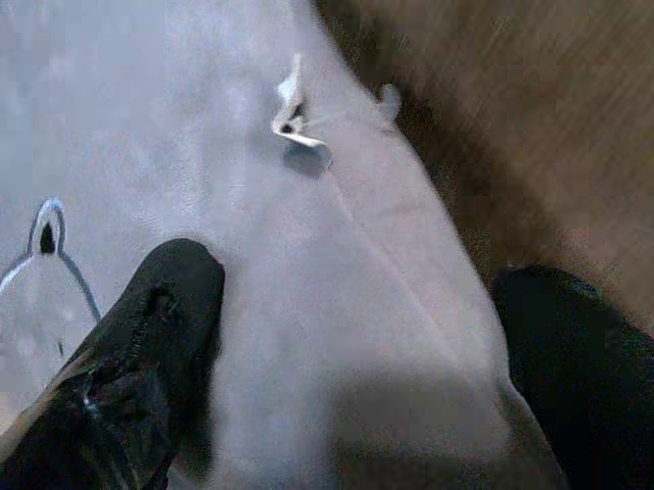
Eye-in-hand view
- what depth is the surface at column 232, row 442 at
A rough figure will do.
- 3 in
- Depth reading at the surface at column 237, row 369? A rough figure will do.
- 4 in
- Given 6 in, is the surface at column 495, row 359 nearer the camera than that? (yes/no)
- Yes
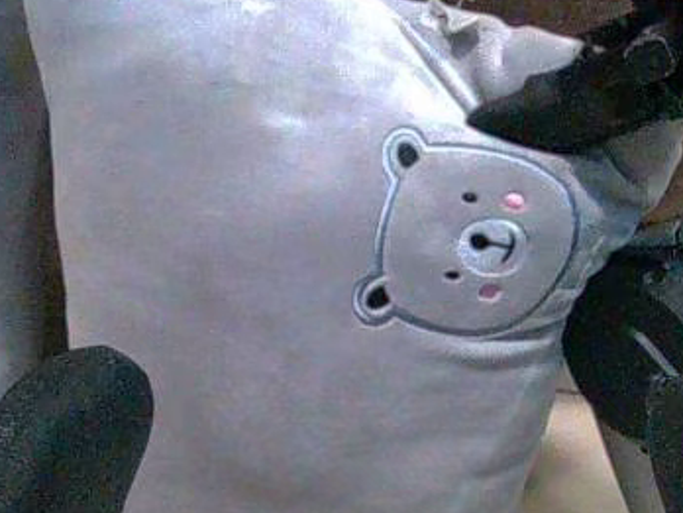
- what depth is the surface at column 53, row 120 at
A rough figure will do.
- 14 in
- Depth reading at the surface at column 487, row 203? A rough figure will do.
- 12 in
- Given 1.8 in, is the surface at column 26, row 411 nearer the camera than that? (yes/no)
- No
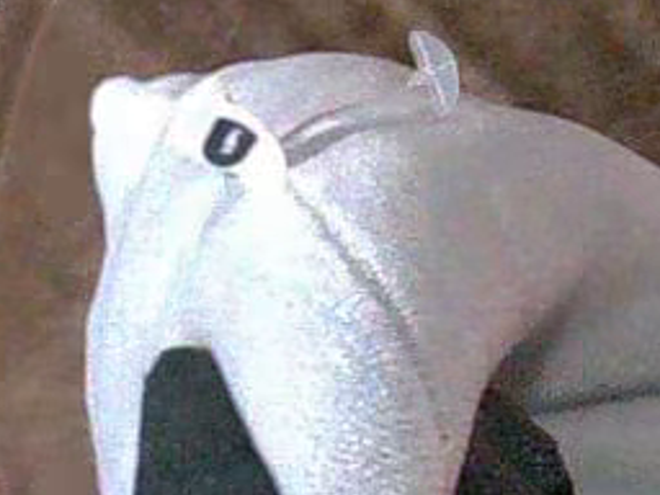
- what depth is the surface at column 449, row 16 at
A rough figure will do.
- 18 in
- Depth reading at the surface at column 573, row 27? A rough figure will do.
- 17 in
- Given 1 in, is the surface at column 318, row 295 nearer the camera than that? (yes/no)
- No
